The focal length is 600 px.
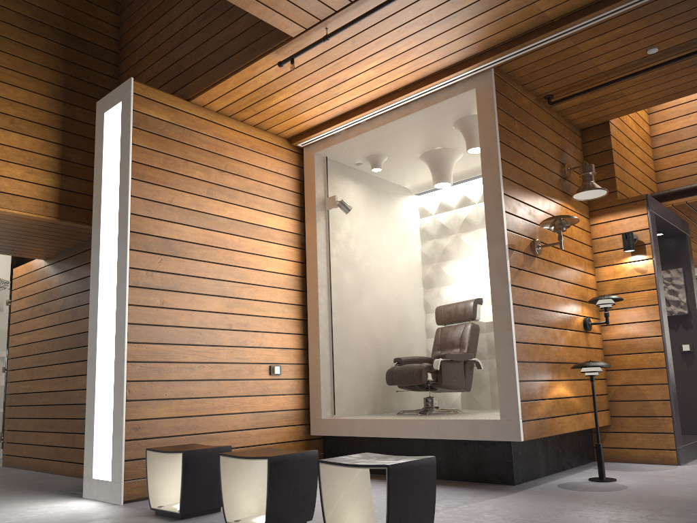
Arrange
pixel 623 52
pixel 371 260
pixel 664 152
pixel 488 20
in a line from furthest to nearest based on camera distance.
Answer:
pixel 664 152, pixel 371 260, pixel 623 52, pixel 488 20

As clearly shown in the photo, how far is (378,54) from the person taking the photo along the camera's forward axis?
4.32 meters

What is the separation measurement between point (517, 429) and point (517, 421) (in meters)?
0.05

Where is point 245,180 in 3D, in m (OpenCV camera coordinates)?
(-0.90, -0.96, 5.24)

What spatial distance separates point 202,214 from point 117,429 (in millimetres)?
1767

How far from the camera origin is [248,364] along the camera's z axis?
4.99m

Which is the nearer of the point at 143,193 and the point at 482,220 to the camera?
the point at 143,193

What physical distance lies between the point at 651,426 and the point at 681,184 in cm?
280

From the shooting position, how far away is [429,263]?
22.1 feet

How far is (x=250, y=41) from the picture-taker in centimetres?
439

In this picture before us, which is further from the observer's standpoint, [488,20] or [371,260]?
[371,260]

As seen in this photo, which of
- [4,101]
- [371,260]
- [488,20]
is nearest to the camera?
[488,20]

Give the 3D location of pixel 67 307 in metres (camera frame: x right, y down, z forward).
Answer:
(-2.81, 0.16, 6.03)

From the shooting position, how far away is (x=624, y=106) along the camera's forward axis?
17.3 feet

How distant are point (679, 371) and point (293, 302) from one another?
3988 millimetres

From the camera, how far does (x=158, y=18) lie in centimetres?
536

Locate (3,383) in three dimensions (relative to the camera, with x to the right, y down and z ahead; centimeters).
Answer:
(-450, 120, 787)

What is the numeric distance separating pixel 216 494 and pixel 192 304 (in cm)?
158

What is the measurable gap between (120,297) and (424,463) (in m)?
2.66

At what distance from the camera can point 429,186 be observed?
663 centimetres

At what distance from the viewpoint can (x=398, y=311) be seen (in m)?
6.33

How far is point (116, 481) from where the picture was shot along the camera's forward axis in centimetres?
410

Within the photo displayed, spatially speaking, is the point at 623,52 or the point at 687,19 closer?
the point at 687,19
